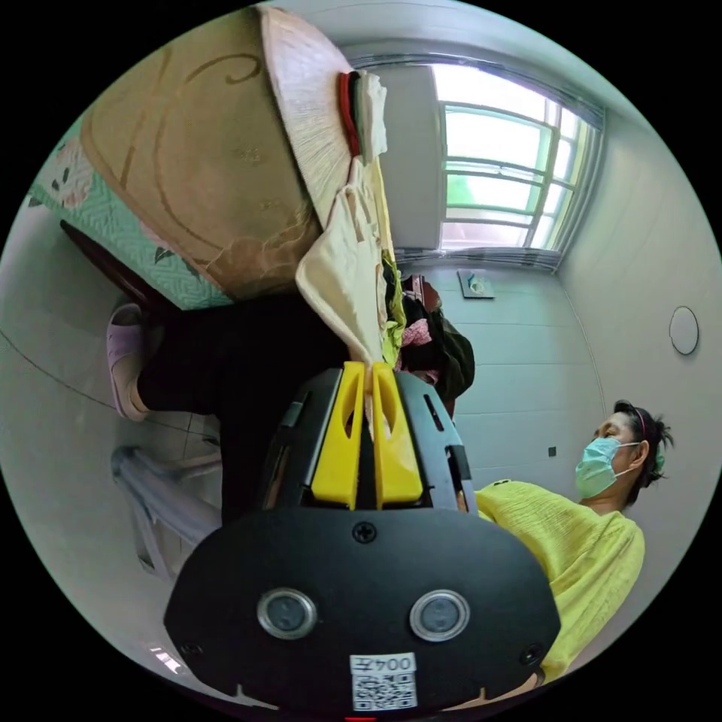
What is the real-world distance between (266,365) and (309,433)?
0.20 m

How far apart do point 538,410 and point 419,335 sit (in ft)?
6.27

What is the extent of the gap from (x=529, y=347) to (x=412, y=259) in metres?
1.97

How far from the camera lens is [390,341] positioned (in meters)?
1.03

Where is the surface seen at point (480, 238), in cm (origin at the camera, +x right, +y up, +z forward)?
(167.7, 183.7, 243.4)

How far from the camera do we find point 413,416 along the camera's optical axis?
0.285 ft

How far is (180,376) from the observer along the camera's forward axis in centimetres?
25.5

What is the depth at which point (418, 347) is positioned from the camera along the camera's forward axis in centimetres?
116.0

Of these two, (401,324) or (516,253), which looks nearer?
(401,324)

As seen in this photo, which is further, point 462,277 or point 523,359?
point 462,277

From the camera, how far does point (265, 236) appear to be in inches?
8.08

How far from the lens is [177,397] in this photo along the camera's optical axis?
0.861 ft

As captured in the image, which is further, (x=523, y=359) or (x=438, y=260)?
(x=438, y=260)

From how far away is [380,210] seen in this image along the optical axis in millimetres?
1028

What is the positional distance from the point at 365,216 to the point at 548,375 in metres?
2.70

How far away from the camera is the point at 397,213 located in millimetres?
2180

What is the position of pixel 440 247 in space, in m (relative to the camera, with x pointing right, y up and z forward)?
(1.087, 1.686, 2.585)

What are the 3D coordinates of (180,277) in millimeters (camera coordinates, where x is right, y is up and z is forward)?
(-256, 126, 215)

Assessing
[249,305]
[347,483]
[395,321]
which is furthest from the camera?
[395,321]

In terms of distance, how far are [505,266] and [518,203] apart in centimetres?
100.3

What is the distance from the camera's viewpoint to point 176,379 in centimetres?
25.7

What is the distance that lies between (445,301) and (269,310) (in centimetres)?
277.4

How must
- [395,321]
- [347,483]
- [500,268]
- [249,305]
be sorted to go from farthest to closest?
[500,268] → [395,321] → [249,305] → [347,483]
